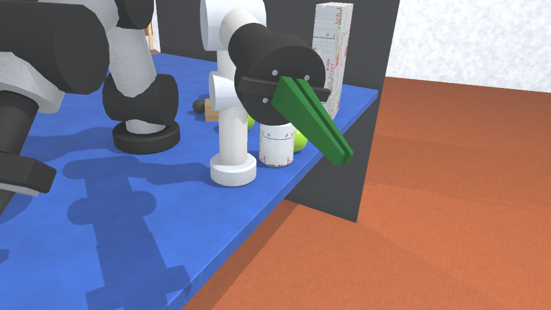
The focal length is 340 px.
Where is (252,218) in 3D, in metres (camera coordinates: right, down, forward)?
(-0.036, 0.099, 0.528)

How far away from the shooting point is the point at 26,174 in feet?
1.15

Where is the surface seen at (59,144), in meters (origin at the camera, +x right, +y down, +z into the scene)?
(-0.459, -0.023, 0.721)

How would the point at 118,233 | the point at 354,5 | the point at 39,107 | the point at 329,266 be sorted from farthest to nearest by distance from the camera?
the point at 329,266 > the point at 354,5 > the point at 118,233 > the point at 39,107

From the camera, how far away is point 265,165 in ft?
2.24

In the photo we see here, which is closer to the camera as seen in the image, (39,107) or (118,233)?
(39,107)

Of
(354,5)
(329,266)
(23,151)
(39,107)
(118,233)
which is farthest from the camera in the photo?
(329,266)

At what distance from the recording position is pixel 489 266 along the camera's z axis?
130.8cm

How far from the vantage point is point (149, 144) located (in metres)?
0.69

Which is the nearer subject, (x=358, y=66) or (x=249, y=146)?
(x=249, y=146)

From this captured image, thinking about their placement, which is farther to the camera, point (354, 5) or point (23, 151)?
point (354, 5)

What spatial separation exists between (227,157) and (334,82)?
36.0 cm

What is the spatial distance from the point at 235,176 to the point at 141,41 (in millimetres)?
293

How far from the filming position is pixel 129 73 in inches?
24.49

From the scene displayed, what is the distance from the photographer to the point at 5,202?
0.36 m

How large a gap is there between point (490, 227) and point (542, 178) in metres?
0.76

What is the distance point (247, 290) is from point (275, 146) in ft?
2.27

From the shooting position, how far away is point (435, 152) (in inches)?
87.41

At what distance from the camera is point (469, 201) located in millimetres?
1716

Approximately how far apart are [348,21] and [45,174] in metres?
0.75

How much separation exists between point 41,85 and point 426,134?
253.0 centimetres

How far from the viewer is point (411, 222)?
1531mm

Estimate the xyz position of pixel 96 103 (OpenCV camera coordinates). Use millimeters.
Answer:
(-509, -148, 964)
